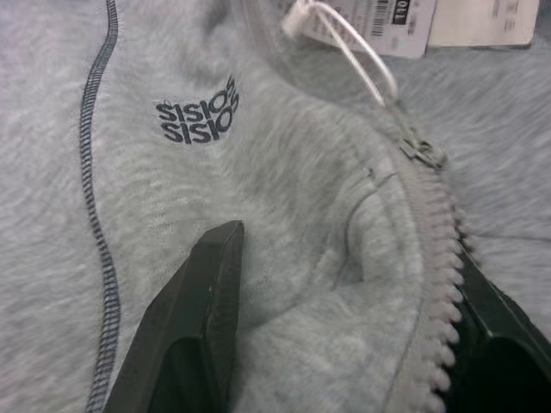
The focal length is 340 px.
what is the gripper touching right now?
it's touching grey fabric, with its dark fingers around a fold near the edge.
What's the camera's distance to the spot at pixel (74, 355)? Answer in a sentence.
From the viewpoint of this photo, the spot at pixel (74, 355) is 8.2 centimetres away.
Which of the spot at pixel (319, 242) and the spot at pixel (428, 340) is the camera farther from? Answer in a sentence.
Of the pair the spot at pixel (319, 242) and the spot at pixel (428, 340), the one farther out is the spot at pixel (319, 242).
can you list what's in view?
grey clothing, a zipper, paper tags, a white tag string, dark gripper fingers
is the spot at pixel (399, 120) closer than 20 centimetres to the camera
yes
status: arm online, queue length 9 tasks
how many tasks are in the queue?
there are 9 tasks in the queue.
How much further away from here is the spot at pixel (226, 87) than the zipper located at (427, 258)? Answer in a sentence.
Relative to the camera, the spot at pixel (226, 87) is deeper than the zipper located at (427, 258) by 5.8 centimetres.
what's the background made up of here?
more grey fabric
